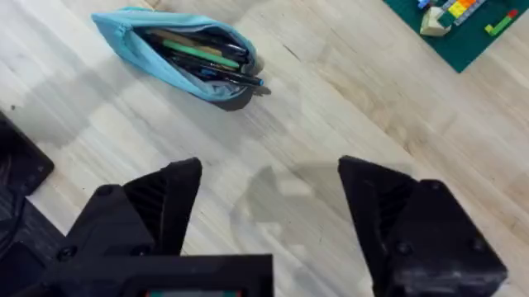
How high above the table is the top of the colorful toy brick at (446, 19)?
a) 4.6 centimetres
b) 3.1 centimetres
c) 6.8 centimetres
c
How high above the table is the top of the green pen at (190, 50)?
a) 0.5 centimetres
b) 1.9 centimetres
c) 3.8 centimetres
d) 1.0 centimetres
c
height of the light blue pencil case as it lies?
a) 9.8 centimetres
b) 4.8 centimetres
a
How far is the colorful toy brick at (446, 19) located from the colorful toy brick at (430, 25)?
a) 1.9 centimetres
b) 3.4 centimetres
b
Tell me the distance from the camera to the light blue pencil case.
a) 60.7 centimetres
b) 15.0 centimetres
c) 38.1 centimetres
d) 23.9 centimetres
c
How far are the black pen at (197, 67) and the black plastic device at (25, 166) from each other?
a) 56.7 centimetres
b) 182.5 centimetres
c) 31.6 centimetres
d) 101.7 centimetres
c
